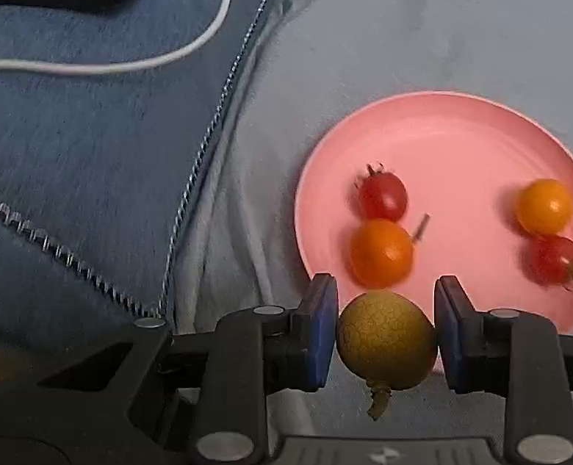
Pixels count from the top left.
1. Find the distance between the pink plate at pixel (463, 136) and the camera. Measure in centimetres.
approx. 36.1 centimetres
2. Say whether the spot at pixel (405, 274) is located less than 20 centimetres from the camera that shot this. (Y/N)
N
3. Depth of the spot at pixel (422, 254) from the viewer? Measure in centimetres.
approx. 32.8 centimetres
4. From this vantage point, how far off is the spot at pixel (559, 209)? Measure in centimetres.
approx. 30.7 centimetres
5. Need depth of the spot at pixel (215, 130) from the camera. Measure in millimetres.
approx. 342 millimetres
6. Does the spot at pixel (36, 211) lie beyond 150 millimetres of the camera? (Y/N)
Y
